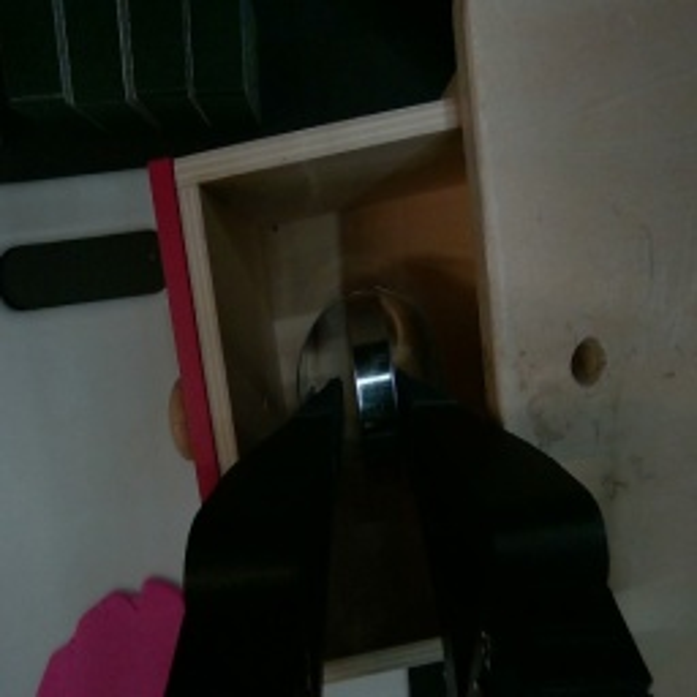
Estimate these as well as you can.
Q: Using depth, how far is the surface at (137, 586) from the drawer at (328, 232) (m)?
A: 0.158 metres
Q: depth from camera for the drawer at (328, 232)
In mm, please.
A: 192 millimetres
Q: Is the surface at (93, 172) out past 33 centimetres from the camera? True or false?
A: False
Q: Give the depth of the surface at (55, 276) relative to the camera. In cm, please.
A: 19.4 centimetres
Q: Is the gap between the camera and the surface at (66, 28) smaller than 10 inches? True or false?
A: True
